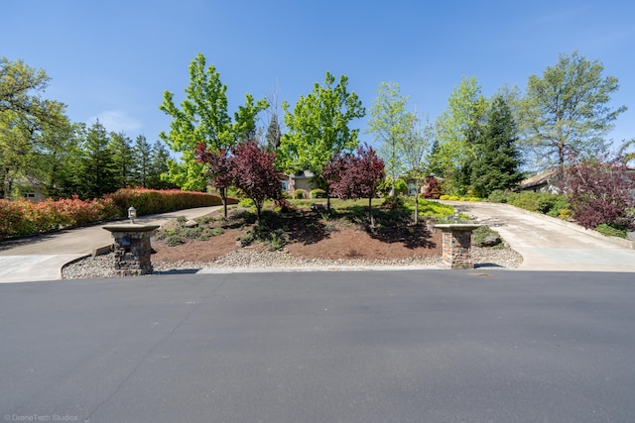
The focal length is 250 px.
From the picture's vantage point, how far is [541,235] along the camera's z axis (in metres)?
11.9

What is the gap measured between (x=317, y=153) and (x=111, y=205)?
12850 mm

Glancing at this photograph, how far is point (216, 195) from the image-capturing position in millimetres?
27891

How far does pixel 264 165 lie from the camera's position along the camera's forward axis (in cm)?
1009

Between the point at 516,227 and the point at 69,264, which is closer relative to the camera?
the point at 69,264

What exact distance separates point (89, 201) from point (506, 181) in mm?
32812

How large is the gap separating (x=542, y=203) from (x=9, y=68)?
111 ft

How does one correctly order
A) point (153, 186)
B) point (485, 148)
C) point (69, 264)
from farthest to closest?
point (153, 186)
point (485, 148)
point (69, 264)

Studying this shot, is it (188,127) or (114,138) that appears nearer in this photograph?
(188,127)

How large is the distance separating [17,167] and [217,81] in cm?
1437

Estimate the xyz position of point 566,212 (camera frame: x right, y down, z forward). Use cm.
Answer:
(1442, 6, 1462)

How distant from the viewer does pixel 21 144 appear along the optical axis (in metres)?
15.3

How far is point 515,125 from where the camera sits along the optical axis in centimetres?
2494

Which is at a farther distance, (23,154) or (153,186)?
(153,186)

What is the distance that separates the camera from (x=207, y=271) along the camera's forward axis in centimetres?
715

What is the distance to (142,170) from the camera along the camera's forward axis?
3148 cm

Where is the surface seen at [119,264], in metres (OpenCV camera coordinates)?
(-5.08, 1.37, 6.47)

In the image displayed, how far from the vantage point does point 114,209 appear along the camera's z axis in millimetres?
15156

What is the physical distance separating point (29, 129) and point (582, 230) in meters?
32.6

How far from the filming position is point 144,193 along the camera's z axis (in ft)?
57.9

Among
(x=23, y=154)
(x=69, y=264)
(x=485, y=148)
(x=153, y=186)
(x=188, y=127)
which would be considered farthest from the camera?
(x=153, y=186)

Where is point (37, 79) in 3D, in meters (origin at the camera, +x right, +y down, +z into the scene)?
(-17.16, -8.08, 15.44)

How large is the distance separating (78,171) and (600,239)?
30050mm
